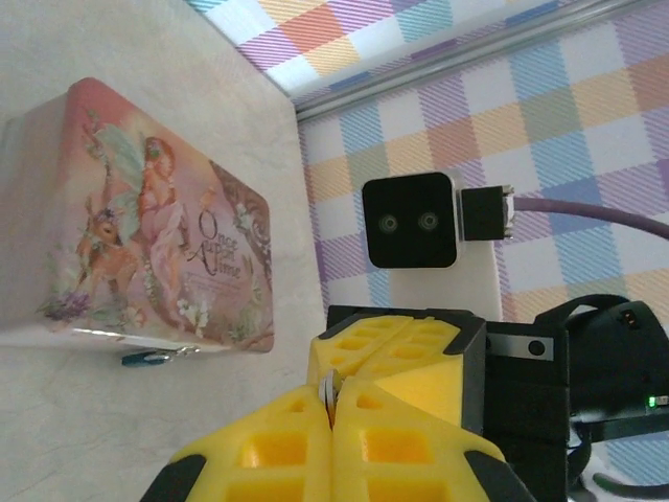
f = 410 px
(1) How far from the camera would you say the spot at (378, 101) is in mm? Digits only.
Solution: 883
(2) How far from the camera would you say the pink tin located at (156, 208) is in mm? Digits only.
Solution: 316
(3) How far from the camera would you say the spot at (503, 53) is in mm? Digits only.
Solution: 787
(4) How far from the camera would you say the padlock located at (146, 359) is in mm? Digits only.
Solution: 334
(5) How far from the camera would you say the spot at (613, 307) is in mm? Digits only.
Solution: 218
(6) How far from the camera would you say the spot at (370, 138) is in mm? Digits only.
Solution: 881
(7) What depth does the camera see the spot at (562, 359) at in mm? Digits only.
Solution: 155
